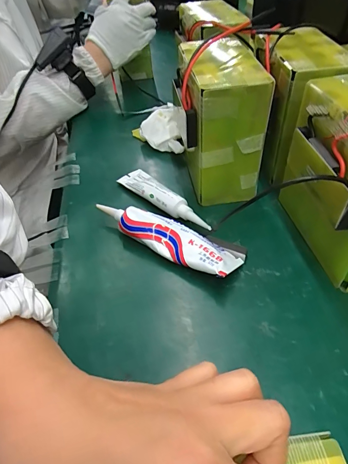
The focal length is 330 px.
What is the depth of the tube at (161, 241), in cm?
35.6
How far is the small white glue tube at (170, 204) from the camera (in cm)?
40.2
